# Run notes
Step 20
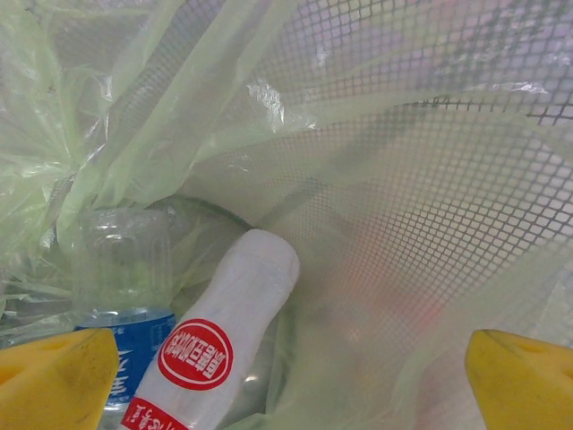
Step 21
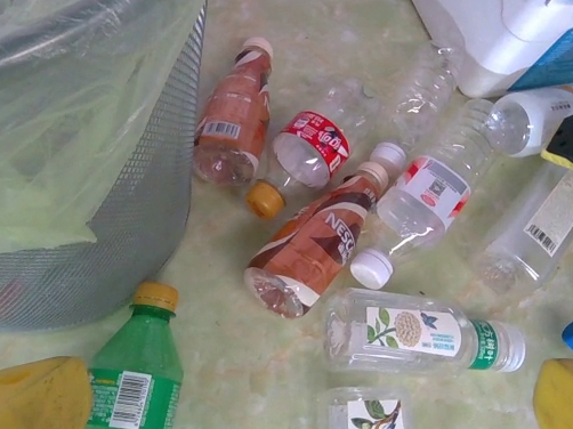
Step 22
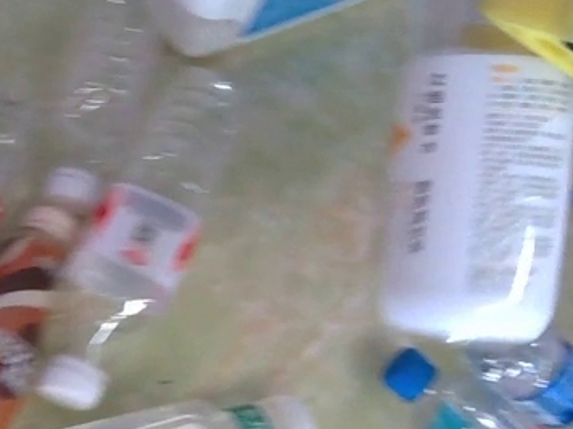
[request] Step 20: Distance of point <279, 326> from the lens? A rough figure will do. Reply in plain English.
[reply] Point <279, 326> is at a depth of 30 cm.
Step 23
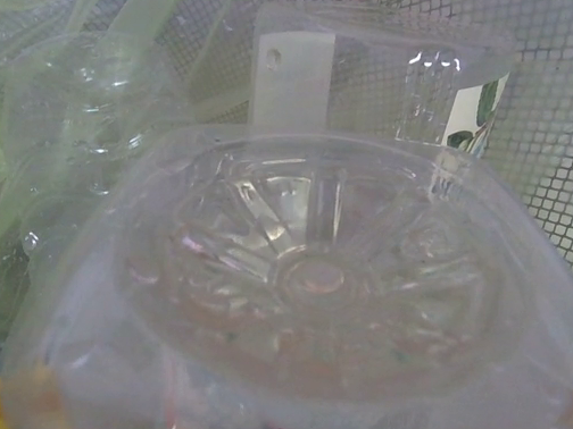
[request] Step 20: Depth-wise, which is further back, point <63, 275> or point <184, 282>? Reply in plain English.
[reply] Out of point <63, 275> and point <184, 282>, the one further from the camera is point <184, 282>.
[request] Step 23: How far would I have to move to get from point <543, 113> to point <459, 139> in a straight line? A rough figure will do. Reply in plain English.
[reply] Measured in 3D, the distance from point <543, 113> to point <459, 139> is 2 cm.
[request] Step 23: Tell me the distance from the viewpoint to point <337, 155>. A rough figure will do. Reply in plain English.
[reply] The range from the camera to point <337, 155> is 13 cm.
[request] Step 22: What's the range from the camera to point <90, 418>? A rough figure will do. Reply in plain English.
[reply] Point <90, 418> has a depth from the camera of 35 cm.
